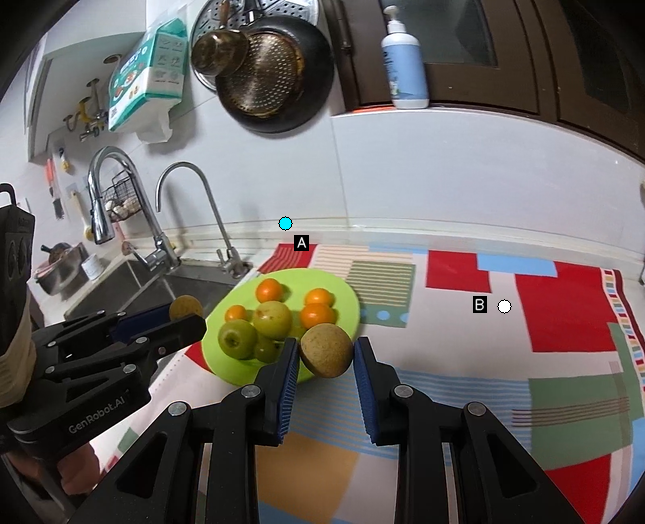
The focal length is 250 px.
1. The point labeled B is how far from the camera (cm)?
28.2 cm
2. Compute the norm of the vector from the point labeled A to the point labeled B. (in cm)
43.3 cm
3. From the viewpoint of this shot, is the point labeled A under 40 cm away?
no
